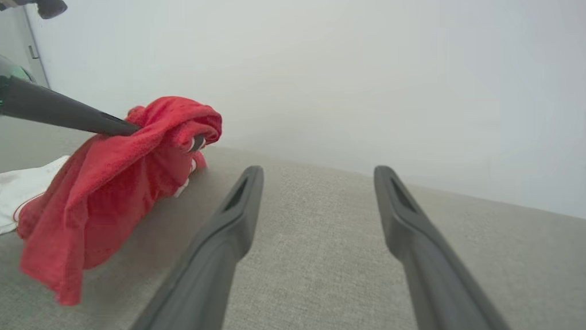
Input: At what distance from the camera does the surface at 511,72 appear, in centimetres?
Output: 45.4
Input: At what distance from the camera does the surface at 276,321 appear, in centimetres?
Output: 21.4
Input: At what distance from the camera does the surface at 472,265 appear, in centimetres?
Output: 26.4
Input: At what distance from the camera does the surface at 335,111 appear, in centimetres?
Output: 59.1
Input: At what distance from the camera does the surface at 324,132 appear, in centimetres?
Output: 62.0
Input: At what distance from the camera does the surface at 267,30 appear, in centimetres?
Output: 57.0
